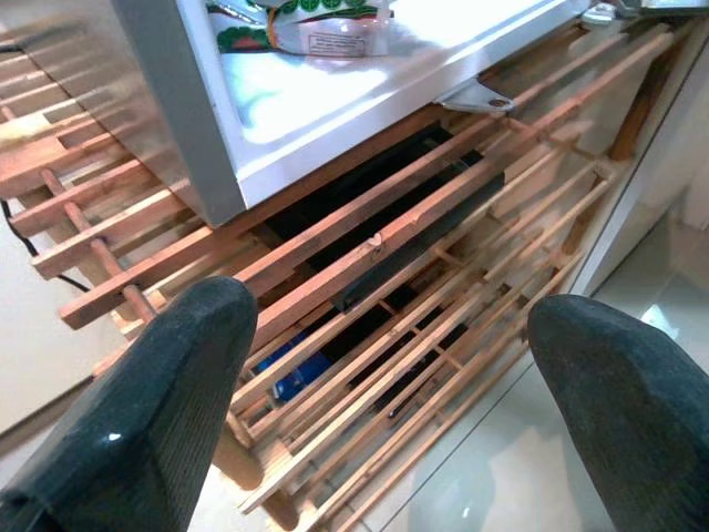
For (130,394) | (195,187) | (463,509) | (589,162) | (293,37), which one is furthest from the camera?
(463,509)

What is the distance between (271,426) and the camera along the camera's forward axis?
35.3 centimetres

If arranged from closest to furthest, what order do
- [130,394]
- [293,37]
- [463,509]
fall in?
[130,394]
[293,37]
[463,509]

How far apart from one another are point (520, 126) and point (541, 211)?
22.9 cm

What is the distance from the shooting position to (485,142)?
0.329 meters

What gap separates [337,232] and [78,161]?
0.218 m

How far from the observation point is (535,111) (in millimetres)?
353

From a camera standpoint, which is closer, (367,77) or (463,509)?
(367,77)

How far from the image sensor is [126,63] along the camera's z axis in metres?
0.193

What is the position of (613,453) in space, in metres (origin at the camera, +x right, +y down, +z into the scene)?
(0.042, 0.031, 0.073)

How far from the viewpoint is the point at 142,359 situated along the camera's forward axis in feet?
0.213

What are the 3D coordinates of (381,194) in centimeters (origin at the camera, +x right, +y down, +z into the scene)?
(1.4, -4.4, 28.3)

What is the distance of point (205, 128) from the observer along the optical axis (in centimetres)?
21.2

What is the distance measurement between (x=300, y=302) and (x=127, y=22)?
0.481 ft

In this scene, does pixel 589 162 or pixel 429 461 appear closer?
pixel 589 162

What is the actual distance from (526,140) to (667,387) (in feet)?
0.956

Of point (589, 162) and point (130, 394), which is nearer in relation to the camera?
point (130, 394)

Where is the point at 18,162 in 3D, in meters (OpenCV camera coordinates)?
(-0.246, -0.074, 0.323)

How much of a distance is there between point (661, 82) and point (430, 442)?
64.0 centimetres

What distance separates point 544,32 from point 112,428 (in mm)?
438

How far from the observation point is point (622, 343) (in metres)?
0.071

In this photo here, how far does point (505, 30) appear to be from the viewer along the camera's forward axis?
1.135 feet

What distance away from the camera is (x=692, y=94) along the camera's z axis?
50.4cm
